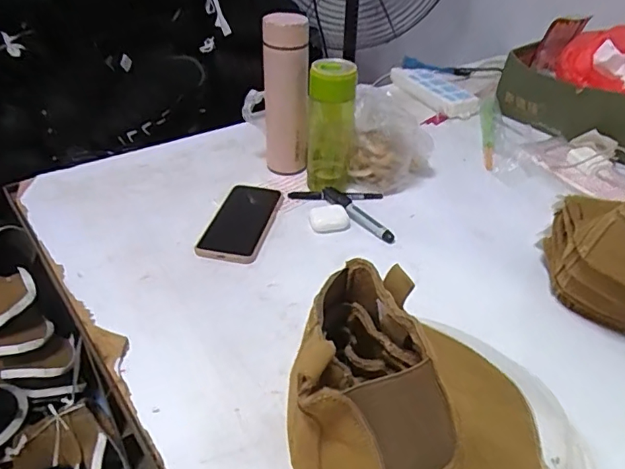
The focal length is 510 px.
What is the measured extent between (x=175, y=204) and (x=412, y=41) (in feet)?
3.298

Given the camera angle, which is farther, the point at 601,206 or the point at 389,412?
the point at 601,206

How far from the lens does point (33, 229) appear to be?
2.271 feet

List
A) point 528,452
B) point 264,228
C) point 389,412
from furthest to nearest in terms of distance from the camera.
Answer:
point 264,228
point 528,452
point 389,412

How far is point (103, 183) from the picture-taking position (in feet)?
2.643

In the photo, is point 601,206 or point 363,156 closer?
point 601,206

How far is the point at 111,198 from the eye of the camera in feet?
2.555

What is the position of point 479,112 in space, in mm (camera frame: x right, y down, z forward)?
(354, -260, 1074)

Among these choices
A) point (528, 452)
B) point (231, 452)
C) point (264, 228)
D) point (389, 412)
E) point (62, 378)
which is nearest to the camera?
point (389, 412)

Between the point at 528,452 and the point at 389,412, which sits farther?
the point at 528,452

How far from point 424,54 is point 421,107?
0.546 m

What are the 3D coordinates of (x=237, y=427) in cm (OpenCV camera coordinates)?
(-6.7, 17.4, 45.5)

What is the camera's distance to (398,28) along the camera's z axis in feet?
4.905

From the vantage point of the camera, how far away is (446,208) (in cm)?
76.9

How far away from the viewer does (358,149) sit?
0.791 meters

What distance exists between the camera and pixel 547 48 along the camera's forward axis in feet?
3.579

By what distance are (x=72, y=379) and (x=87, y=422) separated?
0.126 meters

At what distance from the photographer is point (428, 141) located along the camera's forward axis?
0.811 meters

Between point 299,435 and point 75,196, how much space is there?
1.976 feet

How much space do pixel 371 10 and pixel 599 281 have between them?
119.3cm

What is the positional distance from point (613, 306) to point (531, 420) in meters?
0.221

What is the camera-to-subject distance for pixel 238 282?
625mm

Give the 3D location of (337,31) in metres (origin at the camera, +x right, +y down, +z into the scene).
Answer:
(0.078, -0.632, 1.596)
